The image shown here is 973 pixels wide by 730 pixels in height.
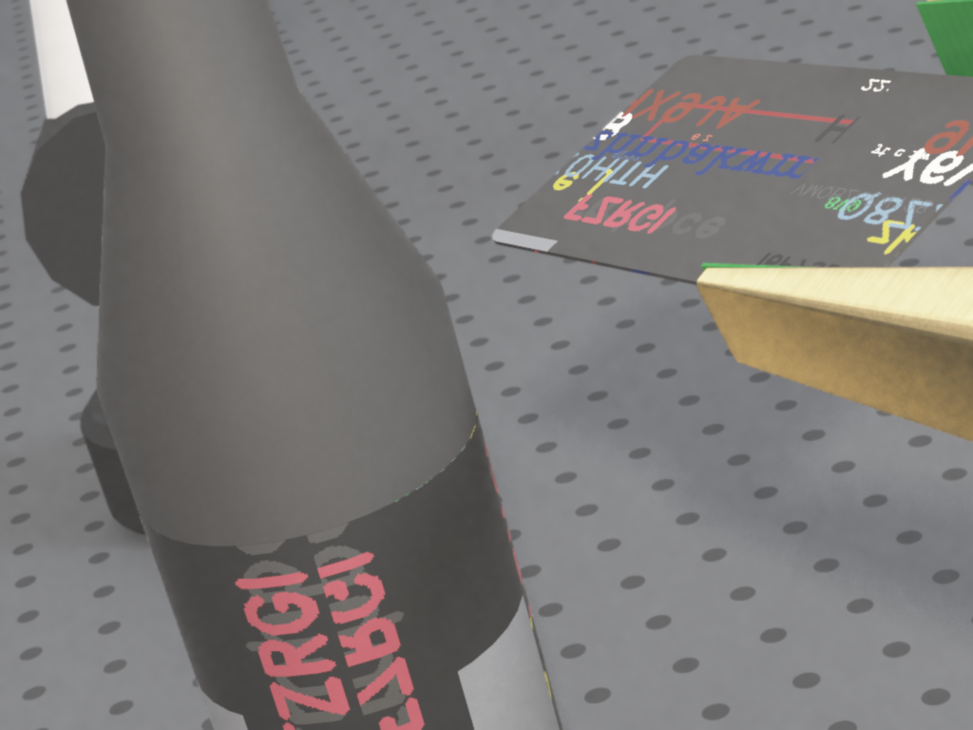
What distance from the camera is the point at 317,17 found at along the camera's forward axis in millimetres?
1116

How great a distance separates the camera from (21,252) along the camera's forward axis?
2.923ft

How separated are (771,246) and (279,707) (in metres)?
0.112

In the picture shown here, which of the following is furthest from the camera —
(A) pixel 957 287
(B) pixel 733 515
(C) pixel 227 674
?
(B) pixel 733 515

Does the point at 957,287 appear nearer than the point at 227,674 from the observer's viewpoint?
Yes

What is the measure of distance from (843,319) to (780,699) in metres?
0.201

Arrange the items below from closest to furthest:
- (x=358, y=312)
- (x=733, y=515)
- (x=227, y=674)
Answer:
1. (x=358, y=312)
2. (x=227, y=674)
3. (x=733, y=515)

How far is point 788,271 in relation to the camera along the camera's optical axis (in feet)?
1.031

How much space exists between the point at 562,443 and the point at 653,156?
0.249 meters

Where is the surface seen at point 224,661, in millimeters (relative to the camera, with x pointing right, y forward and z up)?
(-44, 370, -49)

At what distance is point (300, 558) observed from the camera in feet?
1.163

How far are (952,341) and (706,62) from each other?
0.128 m

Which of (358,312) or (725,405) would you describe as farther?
(725,405)

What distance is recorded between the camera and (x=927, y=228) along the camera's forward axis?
2.280ft

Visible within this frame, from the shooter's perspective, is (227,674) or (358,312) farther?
(227,674)

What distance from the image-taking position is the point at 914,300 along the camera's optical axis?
11.46 inches

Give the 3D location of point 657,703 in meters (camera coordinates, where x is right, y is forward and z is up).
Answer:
(0.038, 0.494, -0.075)

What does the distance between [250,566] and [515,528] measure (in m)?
0.232

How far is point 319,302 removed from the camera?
1.132 ft

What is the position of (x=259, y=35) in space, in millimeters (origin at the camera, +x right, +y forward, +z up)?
(-35, 343, 51)

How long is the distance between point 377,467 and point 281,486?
0.051 feet

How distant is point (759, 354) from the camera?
1.069ft

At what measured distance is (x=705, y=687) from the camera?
0.495m
